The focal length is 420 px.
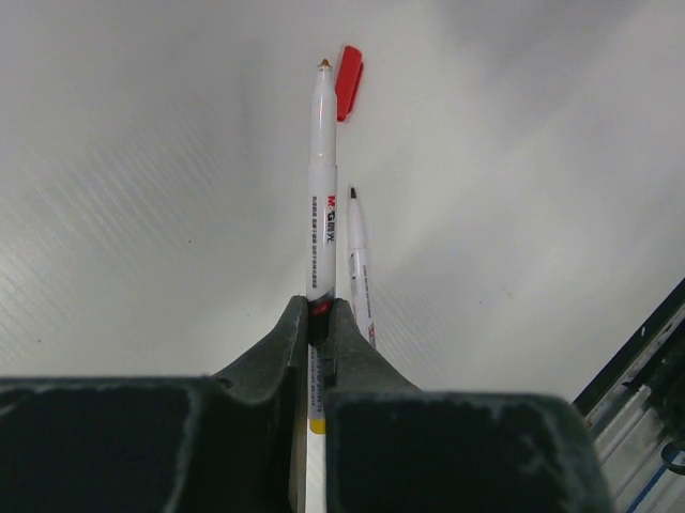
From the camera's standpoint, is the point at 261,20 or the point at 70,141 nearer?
the point at 70,141

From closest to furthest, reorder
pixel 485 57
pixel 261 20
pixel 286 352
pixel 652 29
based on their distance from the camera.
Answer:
pixel 286 352, pixel 261 20, pixel 485 57, pixel 652 29

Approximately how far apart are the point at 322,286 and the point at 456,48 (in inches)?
8.38

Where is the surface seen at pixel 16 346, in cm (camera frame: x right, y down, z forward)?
(-15.3, 4.1, 19.5)

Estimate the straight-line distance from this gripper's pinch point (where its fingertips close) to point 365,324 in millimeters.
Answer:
93

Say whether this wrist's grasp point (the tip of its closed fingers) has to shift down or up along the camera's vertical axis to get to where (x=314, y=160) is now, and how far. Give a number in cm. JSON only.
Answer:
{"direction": "up", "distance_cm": 5.0}

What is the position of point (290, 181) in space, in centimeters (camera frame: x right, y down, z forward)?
(-2.8, -4.4, 23.5)

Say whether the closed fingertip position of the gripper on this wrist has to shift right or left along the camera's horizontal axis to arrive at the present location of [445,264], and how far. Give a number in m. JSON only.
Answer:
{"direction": "right", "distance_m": 0.065}

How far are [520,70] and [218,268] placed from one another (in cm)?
23.8

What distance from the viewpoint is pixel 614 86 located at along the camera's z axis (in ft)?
1.01

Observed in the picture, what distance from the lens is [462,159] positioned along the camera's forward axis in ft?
0.88

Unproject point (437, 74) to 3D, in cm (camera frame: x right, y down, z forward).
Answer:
(6.1, -11.7, 26.4)

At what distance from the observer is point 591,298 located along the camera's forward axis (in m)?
0.30

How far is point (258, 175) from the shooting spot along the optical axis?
0.755ft

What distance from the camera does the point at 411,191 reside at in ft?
0.84

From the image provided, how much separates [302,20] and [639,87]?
0.26 metres

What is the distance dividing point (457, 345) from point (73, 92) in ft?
0.84

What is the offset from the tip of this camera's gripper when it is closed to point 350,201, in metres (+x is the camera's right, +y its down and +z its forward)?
(0.004, -0.052, 0.095)

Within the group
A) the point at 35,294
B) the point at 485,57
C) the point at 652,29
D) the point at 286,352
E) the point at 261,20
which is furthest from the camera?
the point at 652,29

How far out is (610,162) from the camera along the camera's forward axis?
0.31 meters

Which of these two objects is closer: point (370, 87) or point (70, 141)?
point (70, 141)

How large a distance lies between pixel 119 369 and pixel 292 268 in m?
0.10

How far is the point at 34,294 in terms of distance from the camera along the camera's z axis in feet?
0.65

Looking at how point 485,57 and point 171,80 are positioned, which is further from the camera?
point 485,57

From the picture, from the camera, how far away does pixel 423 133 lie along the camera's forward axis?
0.26 m

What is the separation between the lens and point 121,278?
0.686ft
